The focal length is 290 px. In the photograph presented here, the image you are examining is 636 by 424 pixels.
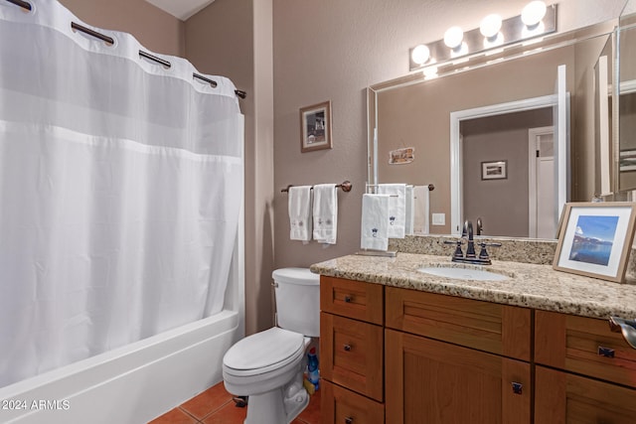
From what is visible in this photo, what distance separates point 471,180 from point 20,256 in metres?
1.98

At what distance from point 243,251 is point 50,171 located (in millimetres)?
1117

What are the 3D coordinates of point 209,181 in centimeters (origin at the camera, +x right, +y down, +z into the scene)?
(-69, -20, 183)

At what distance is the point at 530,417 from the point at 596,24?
4.74 ft

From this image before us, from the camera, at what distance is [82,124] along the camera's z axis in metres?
1.32

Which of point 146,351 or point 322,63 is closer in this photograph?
point 146,351

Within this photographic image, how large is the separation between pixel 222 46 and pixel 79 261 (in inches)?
68.5

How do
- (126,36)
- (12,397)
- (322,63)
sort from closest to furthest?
(12,397)
(126,36)
(322,63)

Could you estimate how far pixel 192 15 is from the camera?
238 centimetres

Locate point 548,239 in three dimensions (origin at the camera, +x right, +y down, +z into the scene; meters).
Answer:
(0.98, 0.12, 1.24)

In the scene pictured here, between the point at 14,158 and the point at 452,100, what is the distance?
6.32 ft

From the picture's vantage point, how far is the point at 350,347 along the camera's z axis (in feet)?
3.72

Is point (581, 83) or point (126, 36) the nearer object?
point (581, 83)

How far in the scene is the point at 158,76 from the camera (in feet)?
5.19

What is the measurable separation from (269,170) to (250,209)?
0.32 m

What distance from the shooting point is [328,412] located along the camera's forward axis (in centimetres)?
120

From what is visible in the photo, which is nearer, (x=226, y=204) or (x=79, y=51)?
(x=79, y=51)

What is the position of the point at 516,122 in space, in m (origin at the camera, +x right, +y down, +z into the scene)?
(0.88, -0.40, 1.29)

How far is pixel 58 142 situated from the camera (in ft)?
4.04

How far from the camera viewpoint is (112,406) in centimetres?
136

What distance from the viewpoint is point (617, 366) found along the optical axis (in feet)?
2.31

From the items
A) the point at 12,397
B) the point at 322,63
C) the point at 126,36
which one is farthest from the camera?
the point at 322,63

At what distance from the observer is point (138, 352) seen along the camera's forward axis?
57.7 inches
